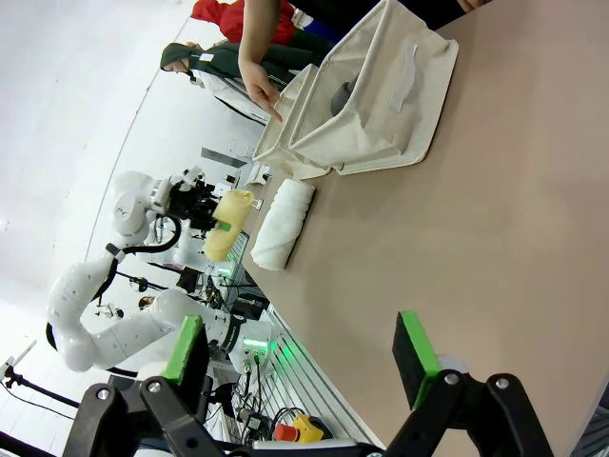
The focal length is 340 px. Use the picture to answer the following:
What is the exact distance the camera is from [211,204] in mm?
914

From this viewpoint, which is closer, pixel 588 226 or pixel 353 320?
pixel 588 226

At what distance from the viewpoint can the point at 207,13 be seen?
6.746ft

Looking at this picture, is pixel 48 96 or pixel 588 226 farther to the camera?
pixel 48 96

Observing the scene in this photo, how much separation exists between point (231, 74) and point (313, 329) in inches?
66.60

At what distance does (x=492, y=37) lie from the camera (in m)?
0.359

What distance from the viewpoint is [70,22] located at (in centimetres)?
353.6

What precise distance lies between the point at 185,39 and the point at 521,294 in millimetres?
5561

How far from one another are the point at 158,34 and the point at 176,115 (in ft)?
4.506

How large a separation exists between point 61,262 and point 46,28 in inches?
140.40

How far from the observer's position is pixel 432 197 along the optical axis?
39.5 centimetres

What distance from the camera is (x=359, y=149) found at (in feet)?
1.547

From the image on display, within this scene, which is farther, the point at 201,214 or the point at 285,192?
the point at 201,214

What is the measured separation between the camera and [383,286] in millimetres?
426

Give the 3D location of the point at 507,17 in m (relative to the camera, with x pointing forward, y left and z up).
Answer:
(0.336, -0.270, 0.291)

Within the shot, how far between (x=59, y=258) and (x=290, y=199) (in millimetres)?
4499

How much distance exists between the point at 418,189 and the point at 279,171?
0.817m

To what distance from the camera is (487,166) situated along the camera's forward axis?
0.324m

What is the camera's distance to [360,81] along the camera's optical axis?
1.264 feet

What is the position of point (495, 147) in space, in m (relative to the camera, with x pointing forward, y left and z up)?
(0.320, -0.202, 0.094)

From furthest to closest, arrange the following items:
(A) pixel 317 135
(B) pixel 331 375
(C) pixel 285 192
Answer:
(C) pixel 285 192 → (A) pixel 317 135 → (B) pixel 331 375

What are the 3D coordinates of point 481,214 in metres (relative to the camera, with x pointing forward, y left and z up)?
(0.315, -0.176, 0.021)

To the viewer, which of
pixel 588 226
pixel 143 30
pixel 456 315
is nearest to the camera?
pixel 588 226
